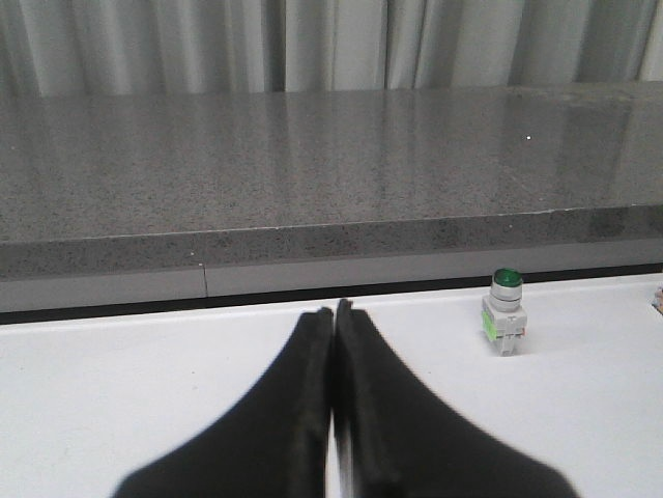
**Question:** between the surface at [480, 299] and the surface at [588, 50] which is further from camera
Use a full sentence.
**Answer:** Of the surface at [480, 299] and the surface at [588, 50], the one farther from the camera is the surface at [588, 50].

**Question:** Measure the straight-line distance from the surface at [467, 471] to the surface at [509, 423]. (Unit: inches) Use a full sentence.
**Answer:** The vector from the surface at [467, 471] to the surface at [509, 423] has a length of 15.8 inches.

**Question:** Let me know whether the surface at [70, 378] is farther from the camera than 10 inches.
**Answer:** Yes

